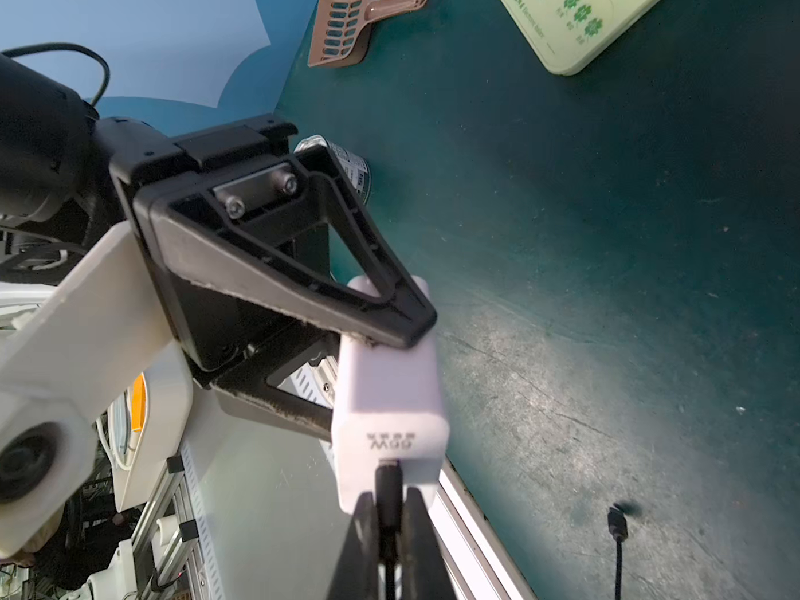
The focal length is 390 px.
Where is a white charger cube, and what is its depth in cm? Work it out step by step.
Pixel: (390, 424)
Edge pixels: (331, 425), (446, 417)
Apparent span = √((446 - 331)² + (425 - 417)²) = 115 px
Actual span ≈ 2.6 cm
Depth = focal length · actual span / apparent span = 390 · 2.6 / 115 = 8.8 cm
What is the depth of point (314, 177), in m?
0.123
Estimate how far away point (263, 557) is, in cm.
52.6
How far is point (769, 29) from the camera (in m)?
0.216
